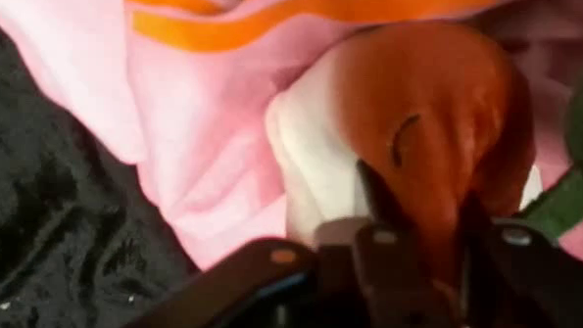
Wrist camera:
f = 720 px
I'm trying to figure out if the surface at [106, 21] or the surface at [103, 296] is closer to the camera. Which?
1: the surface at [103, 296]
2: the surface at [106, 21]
2
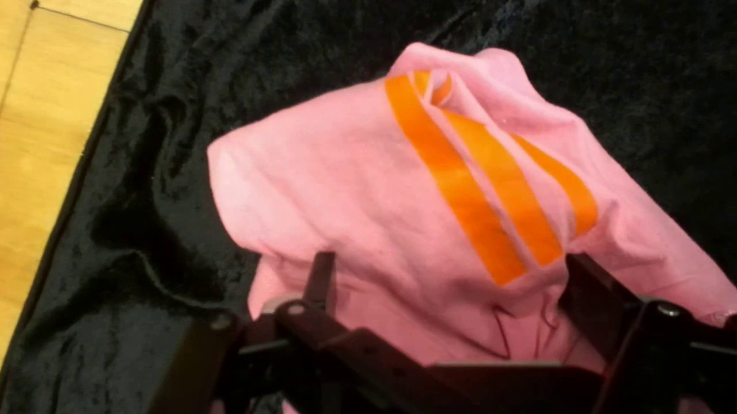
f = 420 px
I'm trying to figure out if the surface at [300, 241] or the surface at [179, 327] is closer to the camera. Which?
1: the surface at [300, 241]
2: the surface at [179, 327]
1
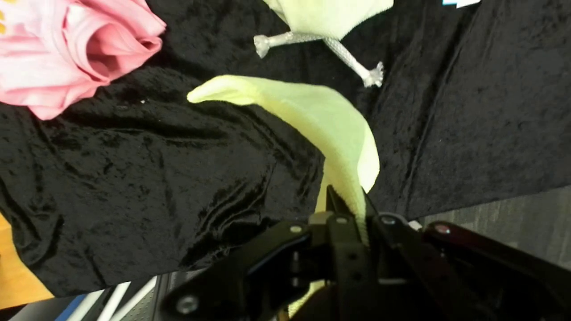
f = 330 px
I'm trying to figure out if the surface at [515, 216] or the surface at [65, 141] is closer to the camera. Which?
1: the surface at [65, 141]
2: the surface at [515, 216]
1
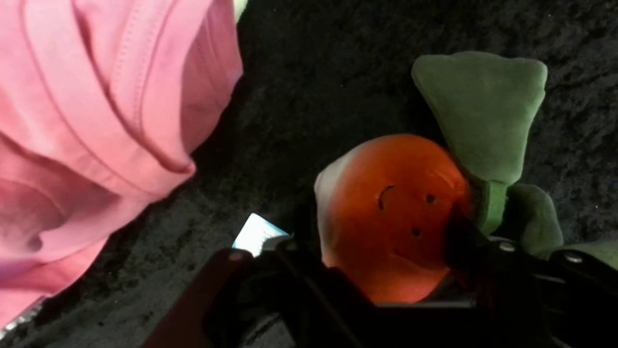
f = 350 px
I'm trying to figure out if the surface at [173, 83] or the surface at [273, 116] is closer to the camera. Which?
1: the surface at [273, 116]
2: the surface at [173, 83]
2
